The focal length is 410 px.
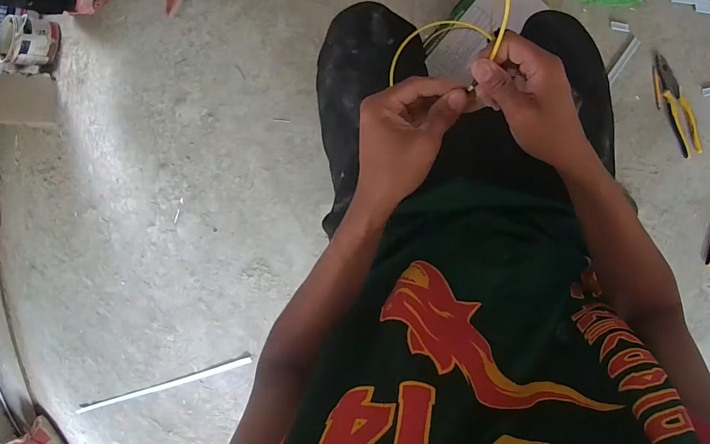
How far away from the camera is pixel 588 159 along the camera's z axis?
286 millimetres

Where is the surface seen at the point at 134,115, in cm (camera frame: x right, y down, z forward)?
(-60.6, -27.6, 96.7)

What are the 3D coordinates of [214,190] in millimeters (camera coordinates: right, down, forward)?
(-338, -71, 939)

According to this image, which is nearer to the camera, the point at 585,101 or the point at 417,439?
the point at 417,439

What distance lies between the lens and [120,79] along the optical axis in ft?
3.168

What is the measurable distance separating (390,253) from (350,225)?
11.1 centimetres

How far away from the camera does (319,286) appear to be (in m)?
0.376

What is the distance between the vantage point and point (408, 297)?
0.362m

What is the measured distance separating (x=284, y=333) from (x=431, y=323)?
0.143 meters

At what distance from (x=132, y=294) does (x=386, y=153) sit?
1.082m

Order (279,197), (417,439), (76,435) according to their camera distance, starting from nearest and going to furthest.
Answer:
1. (417,439)
2. (279,197)
3. (76,435)

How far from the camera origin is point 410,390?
0.255 meters

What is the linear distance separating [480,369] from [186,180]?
0.863 m

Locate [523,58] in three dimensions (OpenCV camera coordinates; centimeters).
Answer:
(13.0, -12.3, 27.6)

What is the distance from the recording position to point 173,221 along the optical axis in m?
0.990

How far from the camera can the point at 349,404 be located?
0.266 m

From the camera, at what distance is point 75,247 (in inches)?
44.81

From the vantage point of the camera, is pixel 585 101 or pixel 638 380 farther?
pixel 585 101

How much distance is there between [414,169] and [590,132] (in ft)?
0.956

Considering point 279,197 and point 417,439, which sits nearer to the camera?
point 417,439

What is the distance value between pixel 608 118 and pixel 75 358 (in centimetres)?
181.2

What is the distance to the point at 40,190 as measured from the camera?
1.144 metres

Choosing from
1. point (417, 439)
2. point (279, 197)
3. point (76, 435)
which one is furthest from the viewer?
point (76, 435)
